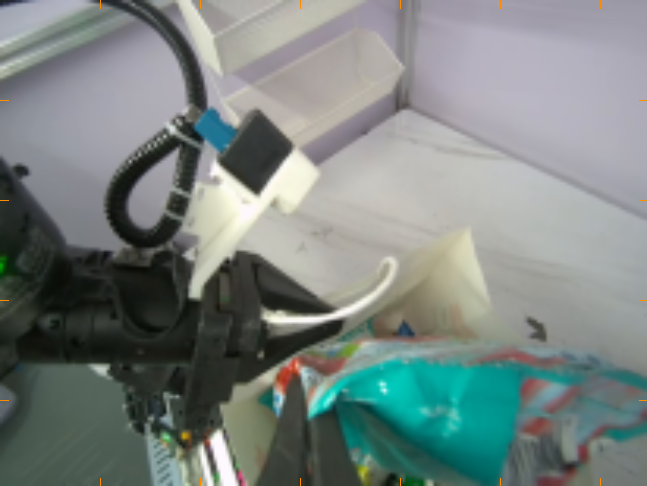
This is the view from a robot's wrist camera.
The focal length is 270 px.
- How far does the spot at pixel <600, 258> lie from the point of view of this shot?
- ~46.1 centimetres
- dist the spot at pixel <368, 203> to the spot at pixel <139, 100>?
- ~46.3 centimetres
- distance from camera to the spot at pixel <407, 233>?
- ~54.3 centimetres
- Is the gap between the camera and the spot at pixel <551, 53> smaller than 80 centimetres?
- yes
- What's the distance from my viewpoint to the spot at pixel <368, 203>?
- ~60.3 centimetres
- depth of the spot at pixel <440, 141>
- ~67.1 centimetres
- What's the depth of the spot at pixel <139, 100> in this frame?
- ~42.8 centimetres
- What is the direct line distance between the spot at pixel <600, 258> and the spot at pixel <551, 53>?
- ~33.0 centimetres
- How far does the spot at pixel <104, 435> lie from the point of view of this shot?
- ~42.4 centimetres
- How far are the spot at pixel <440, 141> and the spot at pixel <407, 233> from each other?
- ~27.4 centimetres
